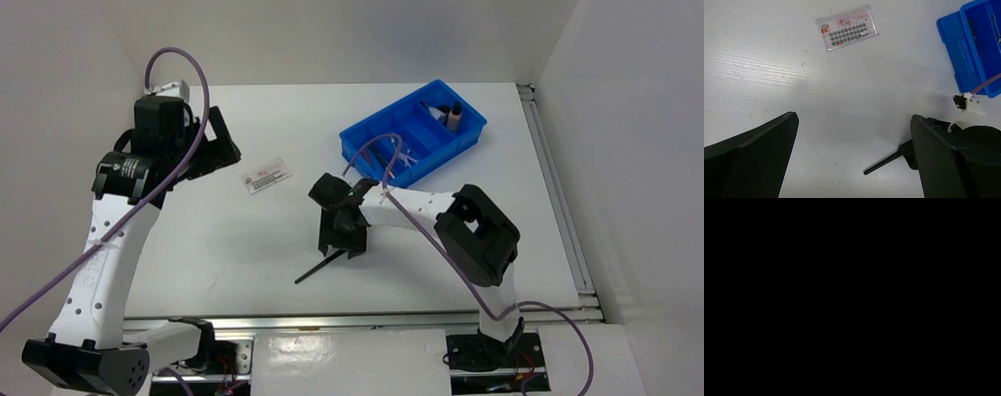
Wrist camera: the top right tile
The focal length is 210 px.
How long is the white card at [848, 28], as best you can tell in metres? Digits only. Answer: 0.115
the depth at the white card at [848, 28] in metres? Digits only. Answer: 0.426
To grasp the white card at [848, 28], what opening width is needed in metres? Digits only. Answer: 0.065
